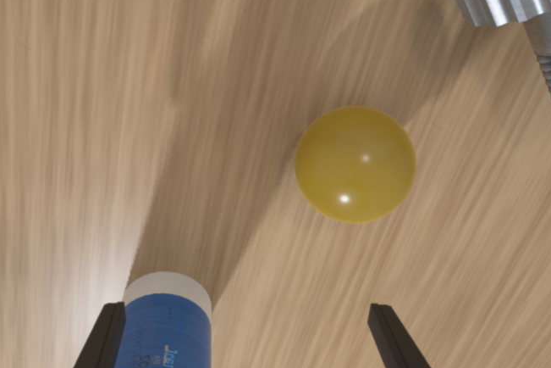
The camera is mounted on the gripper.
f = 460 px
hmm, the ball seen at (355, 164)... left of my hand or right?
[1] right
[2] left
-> [1]
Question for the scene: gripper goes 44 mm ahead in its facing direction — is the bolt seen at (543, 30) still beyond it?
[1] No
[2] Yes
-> [1]
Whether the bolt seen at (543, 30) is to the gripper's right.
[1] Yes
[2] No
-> [1]
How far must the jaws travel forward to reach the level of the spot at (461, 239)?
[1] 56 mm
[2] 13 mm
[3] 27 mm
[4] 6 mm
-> [1]
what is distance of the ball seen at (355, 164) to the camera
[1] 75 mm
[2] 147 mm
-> [2]
